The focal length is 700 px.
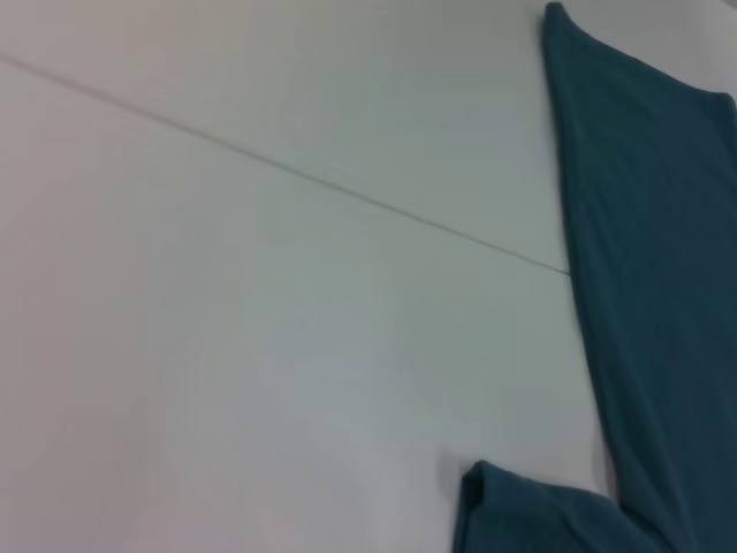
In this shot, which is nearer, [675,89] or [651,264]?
[651,264]

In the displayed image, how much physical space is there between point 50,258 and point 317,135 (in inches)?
6.12

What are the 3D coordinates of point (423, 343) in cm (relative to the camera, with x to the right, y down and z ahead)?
(2.7, 2.7, 30.3)

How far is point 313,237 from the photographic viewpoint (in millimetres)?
315

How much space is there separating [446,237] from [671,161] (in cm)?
24.3

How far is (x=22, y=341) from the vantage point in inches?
9.02

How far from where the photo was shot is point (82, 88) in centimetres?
31.0

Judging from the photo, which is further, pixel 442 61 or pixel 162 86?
pixel 442 61

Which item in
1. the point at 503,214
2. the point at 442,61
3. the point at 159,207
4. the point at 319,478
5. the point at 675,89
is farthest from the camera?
the point at 675,89

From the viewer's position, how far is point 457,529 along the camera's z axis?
25.5cm

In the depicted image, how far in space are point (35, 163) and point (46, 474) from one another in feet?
0.417

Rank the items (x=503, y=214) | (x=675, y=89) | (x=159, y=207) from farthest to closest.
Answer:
(x=675, y=89), (x=503, y=214), (x=159, y=207)

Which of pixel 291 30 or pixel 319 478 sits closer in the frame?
pixel 319 478

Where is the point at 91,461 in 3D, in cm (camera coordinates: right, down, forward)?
(-8.2, 5.5, 21.6)

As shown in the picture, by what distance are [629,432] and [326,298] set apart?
0.148m

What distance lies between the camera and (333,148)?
1.183 feet

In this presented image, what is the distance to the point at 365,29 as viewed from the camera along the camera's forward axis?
448mm

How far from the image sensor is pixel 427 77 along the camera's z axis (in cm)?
44.5

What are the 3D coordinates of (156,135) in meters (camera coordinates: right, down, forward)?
(-0.090, -0.064, 0.312)

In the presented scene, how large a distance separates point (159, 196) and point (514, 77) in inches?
11.80

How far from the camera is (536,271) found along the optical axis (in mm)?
369

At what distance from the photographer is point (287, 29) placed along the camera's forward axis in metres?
0.409

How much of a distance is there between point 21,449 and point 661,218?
0.391 metres
